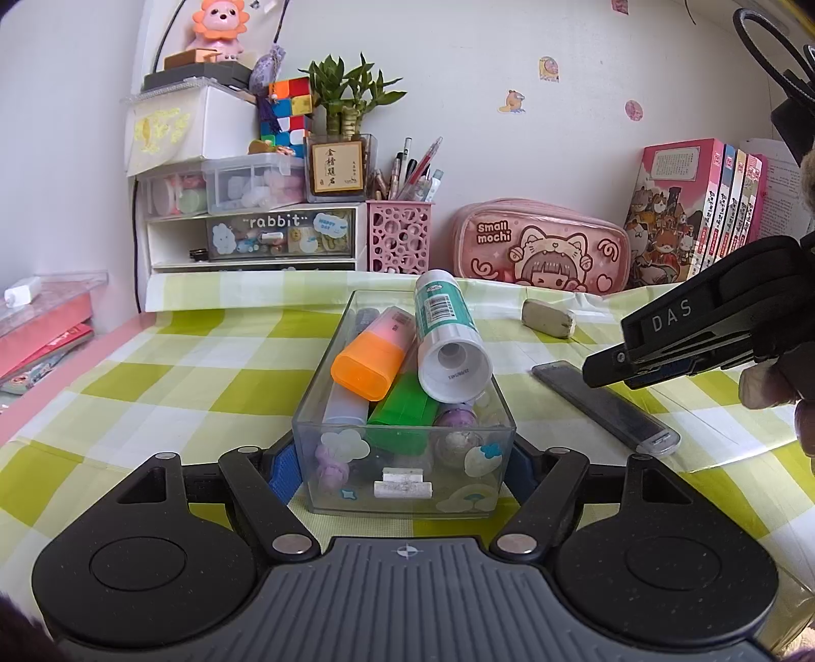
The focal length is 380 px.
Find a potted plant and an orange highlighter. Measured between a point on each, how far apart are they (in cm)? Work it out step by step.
Potted plant: at (329, 79), depth ~ 35.5 cm
Orange highlighter: at (366, 366), depth ~ 14.3 cm
Offset in the image plane ~ 32.1 cm
Depth offset = 35.5 - 14.3 = 21.2 cm
Total distance = sqrt(offset in the image plane**2 + depth offset**2) = sqrt(32.1**2 + 21.2**2) = 38.5 cm
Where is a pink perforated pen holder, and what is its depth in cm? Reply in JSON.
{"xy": [397, 226], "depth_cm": 41.6}
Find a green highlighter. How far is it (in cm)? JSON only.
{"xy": [406, 405], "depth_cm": 14.4}
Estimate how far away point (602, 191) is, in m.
0.451
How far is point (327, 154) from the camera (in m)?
0.372
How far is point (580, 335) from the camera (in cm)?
31.4
